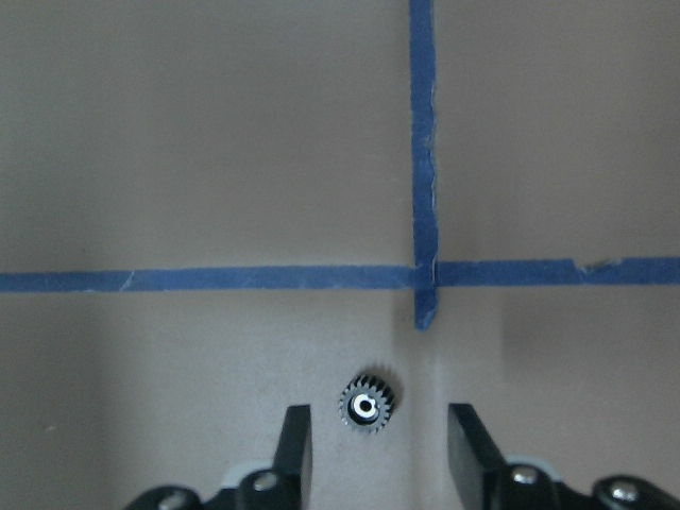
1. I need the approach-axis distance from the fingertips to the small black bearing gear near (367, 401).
45 mm
